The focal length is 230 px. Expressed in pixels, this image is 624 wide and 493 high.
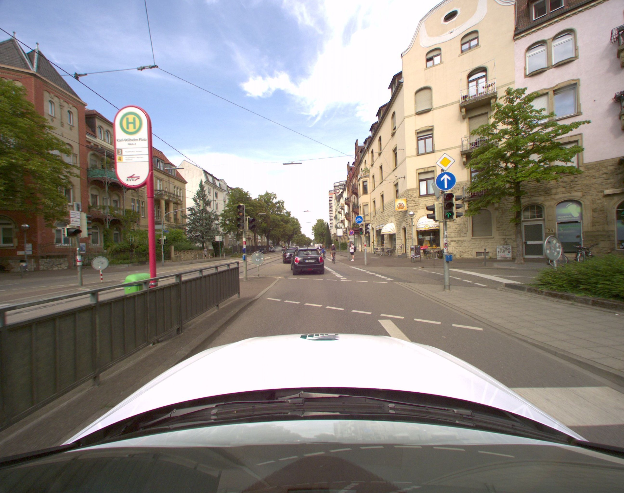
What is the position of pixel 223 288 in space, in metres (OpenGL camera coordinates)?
(-2.21, -1.02, -5.56)

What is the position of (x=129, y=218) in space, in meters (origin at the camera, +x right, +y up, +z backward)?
(-21.96, 3.06, -27.37)

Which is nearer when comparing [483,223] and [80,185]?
[483,223]

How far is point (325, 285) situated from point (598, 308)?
22.2ft

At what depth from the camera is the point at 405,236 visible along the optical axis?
845 inches

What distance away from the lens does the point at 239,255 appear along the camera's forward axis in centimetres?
4247

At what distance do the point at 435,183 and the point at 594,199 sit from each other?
1405 cm

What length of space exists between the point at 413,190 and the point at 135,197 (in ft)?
113

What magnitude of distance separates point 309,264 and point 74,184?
27.2 m

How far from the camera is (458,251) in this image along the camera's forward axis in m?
18.1

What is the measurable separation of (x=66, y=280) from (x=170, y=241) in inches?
631

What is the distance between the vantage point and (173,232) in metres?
32.2

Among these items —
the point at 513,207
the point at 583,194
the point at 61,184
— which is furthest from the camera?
the point at 61,184

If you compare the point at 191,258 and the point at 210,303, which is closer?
the point at 210,303

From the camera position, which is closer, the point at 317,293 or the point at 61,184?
the point at 317,293

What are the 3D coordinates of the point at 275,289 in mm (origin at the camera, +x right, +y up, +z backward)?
(-1448, -1554, -8201)

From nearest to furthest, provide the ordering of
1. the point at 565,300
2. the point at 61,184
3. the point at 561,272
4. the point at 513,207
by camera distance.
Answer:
the point at 565,300 → the point at 561,272 → the point at 513,207 → the point at 61,184

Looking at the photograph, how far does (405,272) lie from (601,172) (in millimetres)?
13213

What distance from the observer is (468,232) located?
17736mm

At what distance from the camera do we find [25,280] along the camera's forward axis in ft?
49.1

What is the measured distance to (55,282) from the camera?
44.0ft

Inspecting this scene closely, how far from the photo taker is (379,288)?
26.7 ft

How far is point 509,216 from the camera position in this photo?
16.3 meters
